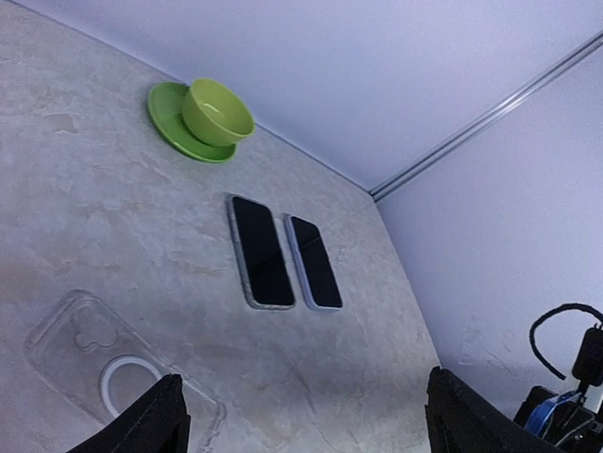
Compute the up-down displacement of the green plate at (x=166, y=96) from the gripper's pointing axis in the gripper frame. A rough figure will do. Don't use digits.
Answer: seven centimetres up
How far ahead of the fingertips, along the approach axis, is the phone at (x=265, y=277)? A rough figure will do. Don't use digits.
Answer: twenty-six centimetres
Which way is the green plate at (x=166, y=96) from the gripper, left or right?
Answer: left
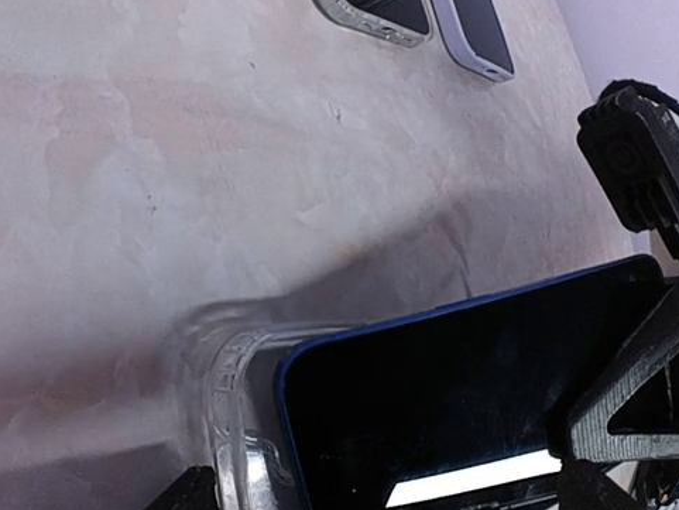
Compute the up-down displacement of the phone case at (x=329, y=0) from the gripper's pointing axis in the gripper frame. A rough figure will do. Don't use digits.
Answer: nine centimetres up
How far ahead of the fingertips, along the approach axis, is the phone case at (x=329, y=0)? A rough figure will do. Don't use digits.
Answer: thirteen centimetres
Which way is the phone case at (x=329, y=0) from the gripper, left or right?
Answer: left
